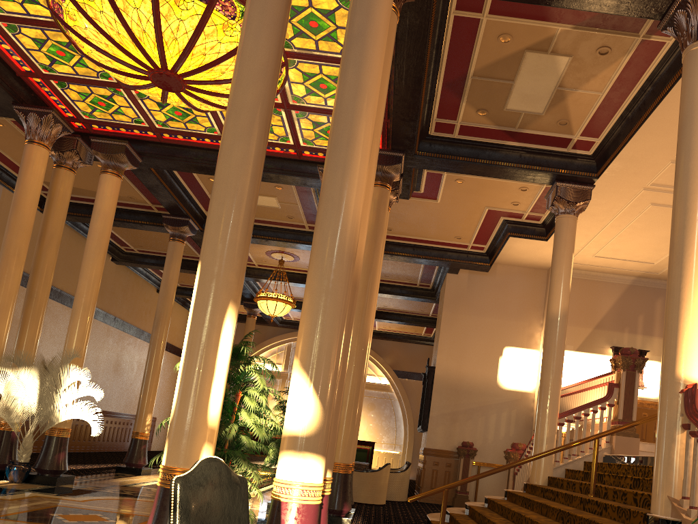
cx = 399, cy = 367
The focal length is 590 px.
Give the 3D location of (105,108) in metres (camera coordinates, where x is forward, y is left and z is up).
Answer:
(9.80, 4.86, 4.28)

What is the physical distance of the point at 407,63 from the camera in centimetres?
729

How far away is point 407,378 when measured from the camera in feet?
86.6

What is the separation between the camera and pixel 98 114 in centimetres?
1000

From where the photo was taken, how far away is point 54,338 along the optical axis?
15869 millimetres

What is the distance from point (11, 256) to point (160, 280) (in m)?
12.3

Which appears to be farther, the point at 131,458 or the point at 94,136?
the point at 131,458

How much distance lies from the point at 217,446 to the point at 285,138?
22.3 feet

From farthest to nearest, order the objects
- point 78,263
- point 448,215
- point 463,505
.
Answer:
1. point 78,263
2. point 463,505
3. point 448,215

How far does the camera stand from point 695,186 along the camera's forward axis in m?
5.45

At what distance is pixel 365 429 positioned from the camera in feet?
85.2

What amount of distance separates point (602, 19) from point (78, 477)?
11.0m

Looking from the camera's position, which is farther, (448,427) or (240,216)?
(448,427)

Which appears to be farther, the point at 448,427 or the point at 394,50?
the point at 448,427

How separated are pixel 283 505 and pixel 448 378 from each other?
36.8 feet

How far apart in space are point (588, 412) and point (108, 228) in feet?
28.7

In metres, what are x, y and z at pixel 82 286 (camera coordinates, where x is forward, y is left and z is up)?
(10.01, 5.31, 1.36)

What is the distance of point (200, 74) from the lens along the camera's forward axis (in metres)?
7.61

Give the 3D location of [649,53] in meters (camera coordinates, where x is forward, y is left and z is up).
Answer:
(7.05, -2.97, 3.73)

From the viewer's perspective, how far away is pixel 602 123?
8.57 metres

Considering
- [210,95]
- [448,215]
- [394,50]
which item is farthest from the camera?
[448,215]

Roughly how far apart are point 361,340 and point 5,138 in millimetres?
8387

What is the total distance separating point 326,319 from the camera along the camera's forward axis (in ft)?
14.3
